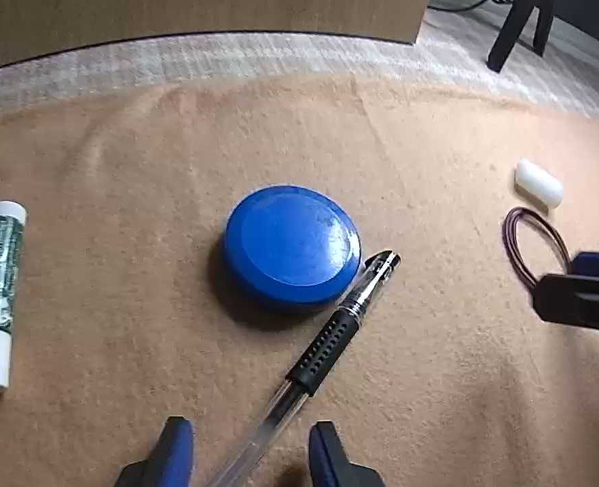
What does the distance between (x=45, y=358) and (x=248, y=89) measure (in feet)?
0.518

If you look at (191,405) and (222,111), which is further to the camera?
(222,111)

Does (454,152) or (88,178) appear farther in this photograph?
(454,152)

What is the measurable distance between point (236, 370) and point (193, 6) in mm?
210

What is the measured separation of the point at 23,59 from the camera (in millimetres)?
195

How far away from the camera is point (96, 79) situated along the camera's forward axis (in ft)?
0.637

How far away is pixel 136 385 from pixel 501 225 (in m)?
0.183

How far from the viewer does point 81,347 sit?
4.79 inches

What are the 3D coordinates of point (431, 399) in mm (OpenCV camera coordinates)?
(50, 55, 141)

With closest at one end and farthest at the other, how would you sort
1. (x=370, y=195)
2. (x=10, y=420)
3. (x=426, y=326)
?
(x=10, y=420)
(x=426, y=326)
(x=370, y=195)

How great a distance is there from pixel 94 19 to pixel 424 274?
224 millimetres

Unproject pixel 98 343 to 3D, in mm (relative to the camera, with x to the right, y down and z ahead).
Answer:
(-66, 32, 124)

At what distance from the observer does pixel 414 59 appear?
0.272 m

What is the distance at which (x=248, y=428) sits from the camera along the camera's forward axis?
121mm

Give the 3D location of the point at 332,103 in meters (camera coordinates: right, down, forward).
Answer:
(0.019, -0.075, 0.213)

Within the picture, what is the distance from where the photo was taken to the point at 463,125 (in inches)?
9.30

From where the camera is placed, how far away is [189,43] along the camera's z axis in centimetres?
22.6

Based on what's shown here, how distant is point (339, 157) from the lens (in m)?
0.192

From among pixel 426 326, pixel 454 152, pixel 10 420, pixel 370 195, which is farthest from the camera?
pixel 454 152

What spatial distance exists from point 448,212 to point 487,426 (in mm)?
98

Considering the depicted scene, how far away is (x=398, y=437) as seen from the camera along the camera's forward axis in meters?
0.131

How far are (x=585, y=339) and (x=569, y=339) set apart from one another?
0.014 metres

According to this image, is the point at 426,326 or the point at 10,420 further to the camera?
the point at 426,326
